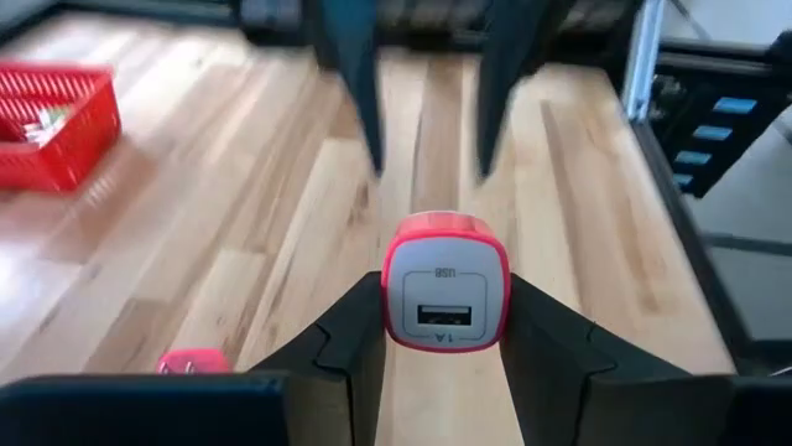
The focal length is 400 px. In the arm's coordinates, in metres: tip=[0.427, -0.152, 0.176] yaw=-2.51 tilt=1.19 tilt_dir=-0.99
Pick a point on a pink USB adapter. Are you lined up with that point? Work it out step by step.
Pink USB adapter: at (446, 283)
Spot straight below the gripper: (435, 296)
Error right in the image ≈ -0.001 m
Error up in the image ≈ -0.010 m (measured parallel to the ground, though from here the point appears above the landing spot)
Image right, in the arm's axes = (cos(yaw), sin(yaw)) = (cos(-2.51), sin(-2.51)) = (-0.807, -0.590)
Image up, in the arm's axes = (-sin(yaw), cos(yaw)) = (0.590, -0.807)
Move = error right · image right + error up · image up = -0.001 · (-0.807, -0.590) + (-0.010) · (0.590, -0.807) = (-0.005, 0.009) m
Target = tip + move = (0.427, -0.152) + (-0.005, 0.009) = (0.422, -0.143) m
Length of the move = √((-0.005)² + 0.009²) = 0.010 m
Lined up (within 0.02 m)? 0.010 < 0.02, so yes
